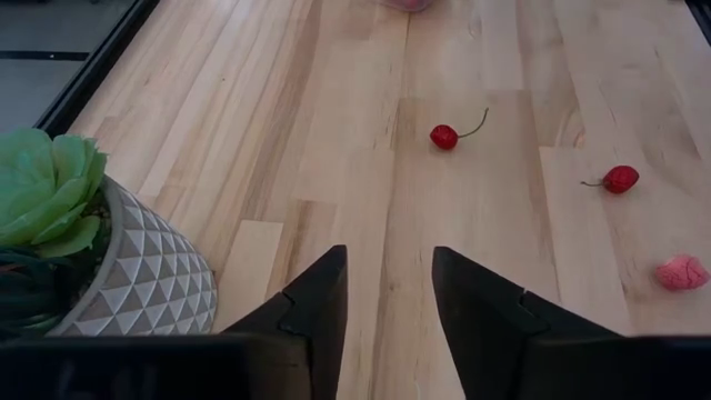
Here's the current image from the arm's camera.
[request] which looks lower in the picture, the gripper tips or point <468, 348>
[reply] Point <468, 348>
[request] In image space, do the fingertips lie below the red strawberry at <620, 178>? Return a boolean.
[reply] True
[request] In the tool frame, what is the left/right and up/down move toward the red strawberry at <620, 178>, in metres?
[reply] 0.21 m to the right and 0.03 m down
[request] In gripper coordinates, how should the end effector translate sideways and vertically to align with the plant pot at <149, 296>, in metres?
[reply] 0.13 m to the left and 0.07 m down
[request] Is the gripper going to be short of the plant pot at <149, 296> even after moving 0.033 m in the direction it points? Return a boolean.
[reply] True
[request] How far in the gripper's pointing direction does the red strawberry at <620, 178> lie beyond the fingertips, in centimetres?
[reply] About 20 cm
